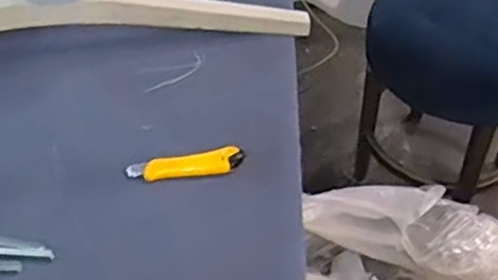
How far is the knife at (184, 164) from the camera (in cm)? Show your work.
Edges: (127, 177), (244, 157)
Real size across the line of sight ≈ 16.8 cm
Apparent size = √((244 - 127)² + (177 - 157)²) = 119 px
Focal length ≈ 690 px
Depth = focal length · real size / apparent size = 690 · 16.8 / 119 = 97.4 cm
